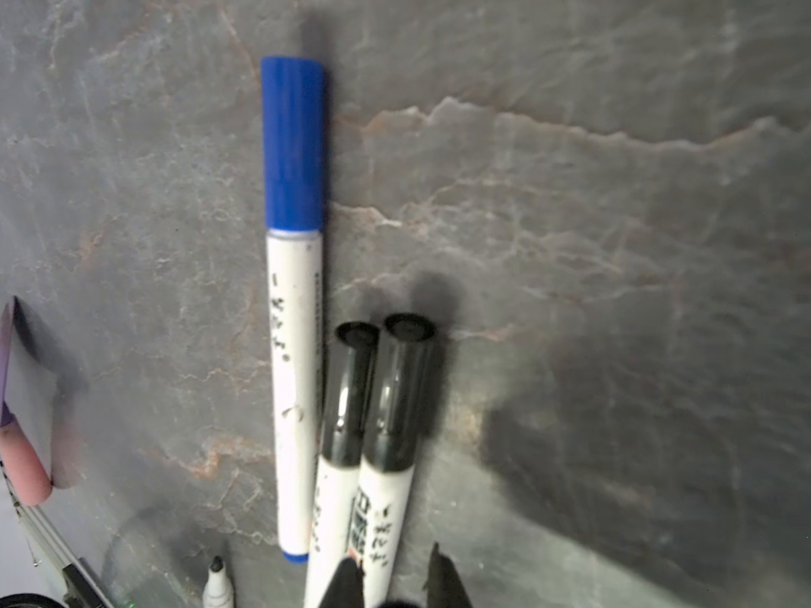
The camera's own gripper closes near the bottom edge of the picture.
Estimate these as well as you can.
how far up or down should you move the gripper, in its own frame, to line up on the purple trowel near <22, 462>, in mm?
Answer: down 184
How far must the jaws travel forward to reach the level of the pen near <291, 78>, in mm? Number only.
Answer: 44
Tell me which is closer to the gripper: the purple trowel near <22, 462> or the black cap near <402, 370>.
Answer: black cap
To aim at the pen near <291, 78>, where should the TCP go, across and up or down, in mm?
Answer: left 20 / up 89
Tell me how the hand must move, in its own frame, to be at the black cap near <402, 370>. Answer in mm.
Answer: right 3 / up 37 / forward 19
